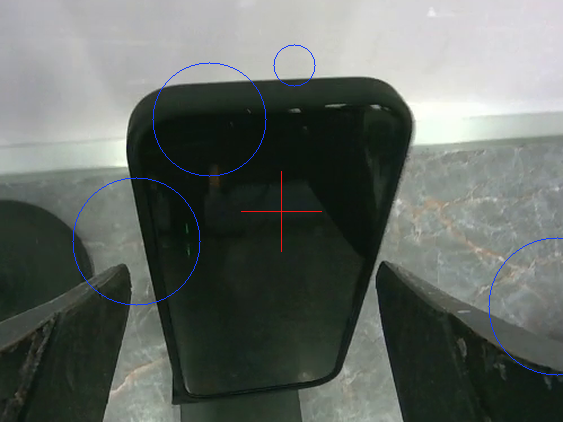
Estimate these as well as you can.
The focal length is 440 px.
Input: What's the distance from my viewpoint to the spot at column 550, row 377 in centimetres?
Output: 6.4 cm
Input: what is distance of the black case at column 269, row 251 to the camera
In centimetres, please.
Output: 12.9 cm
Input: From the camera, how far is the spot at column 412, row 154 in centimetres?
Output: 34.1 cm
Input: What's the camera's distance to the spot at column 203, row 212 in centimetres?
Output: 11.4 cm
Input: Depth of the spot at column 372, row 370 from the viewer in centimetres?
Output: 28.5 cm
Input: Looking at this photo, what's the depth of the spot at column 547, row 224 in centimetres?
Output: 34.1 cm
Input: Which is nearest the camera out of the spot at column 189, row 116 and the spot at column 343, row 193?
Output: The spot at column 189, row 116
